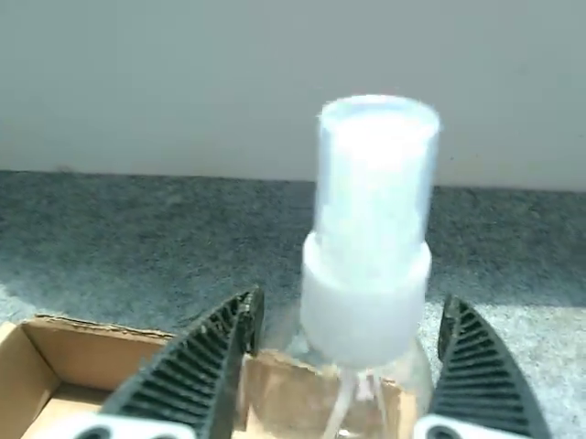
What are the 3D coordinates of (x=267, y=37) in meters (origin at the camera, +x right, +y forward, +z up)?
(-0.022, 0.250, 0.111)

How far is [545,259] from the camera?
0.802ft

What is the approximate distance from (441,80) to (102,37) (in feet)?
0.699

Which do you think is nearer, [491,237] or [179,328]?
[179,328]

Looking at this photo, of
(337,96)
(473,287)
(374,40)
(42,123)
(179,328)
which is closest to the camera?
(179,328)

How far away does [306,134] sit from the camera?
0.945ft

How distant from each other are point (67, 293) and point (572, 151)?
1.080 feet

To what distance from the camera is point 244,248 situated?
0.251m

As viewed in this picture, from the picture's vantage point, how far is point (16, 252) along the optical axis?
0.247 metres

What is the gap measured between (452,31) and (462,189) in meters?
0.110

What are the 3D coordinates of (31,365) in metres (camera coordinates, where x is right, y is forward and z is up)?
(-0.108, 0.164, -0.058)

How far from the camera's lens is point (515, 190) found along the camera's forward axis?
302 millimetres

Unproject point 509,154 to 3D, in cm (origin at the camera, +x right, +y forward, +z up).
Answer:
(14.3, 28.8, 4.6)

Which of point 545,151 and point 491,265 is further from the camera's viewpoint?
point 545,151

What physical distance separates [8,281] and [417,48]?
271 millimetres

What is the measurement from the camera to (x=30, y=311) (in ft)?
0.699

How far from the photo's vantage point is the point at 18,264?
239mm

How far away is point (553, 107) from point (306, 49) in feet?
0.534

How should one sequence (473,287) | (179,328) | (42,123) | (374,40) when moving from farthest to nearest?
1. (42,123)
2. (374,40)
3. (473,287)
4. (179,328)

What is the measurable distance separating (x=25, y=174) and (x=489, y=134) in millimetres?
341

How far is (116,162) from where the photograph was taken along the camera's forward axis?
0.310 m

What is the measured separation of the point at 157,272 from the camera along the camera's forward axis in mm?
235

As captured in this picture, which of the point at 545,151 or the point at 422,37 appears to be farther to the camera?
the point at 545,151
